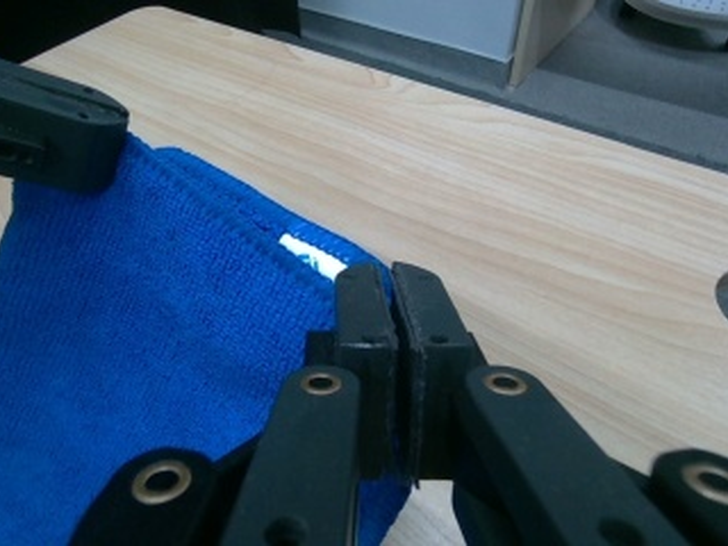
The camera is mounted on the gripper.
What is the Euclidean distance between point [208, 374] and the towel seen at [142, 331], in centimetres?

3.4 centimetres

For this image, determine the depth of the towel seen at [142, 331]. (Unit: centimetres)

14.1 centimetres

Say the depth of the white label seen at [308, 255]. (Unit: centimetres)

10.8 centimetres

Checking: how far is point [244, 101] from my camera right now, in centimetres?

35.5 centimetres

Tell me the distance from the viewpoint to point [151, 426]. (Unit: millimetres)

133 millimetres

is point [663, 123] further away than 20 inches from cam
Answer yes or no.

yes

